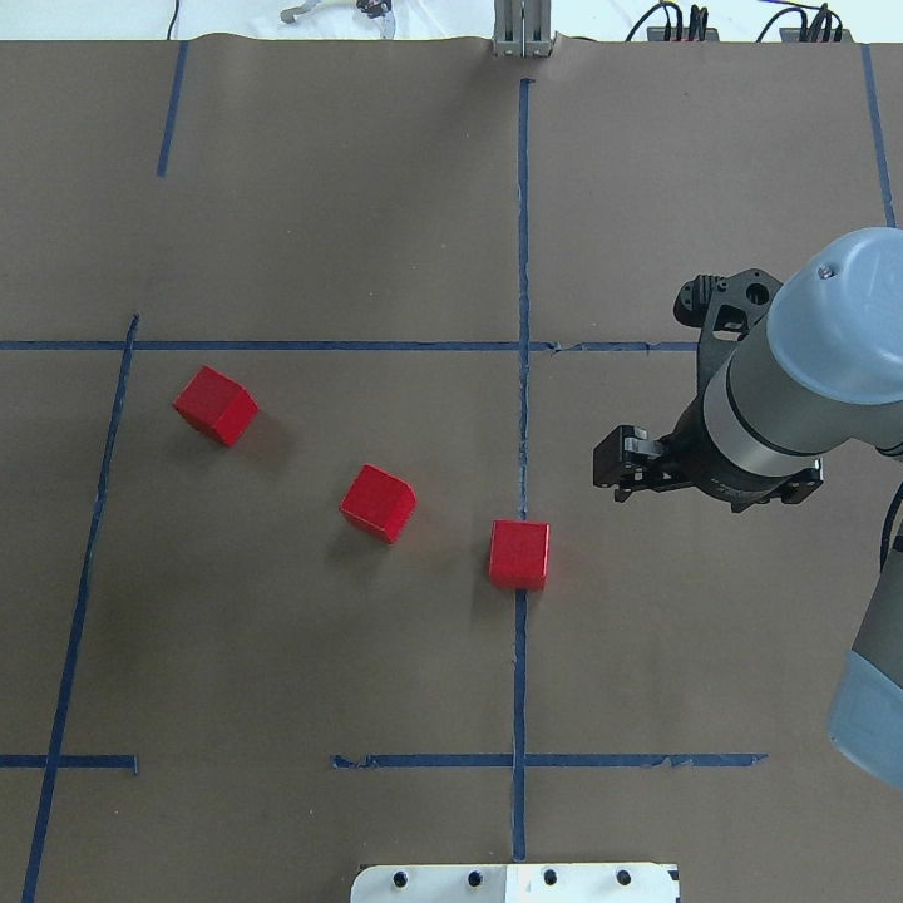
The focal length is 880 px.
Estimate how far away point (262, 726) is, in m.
0.764
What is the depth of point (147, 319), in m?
0.901
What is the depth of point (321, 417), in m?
0.866
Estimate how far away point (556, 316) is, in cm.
91.0
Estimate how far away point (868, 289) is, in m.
0.366
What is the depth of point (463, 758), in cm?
75.6
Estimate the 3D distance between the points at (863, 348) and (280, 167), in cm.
79.4
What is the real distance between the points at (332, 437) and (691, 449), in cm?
44.2
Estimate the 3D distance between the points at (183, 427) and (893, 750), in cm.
70.7
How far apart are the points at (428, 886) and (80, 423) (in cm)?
54.4
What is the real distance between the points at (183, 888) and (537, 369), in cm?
55.1
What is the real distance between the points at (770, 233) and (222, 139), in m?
0.614
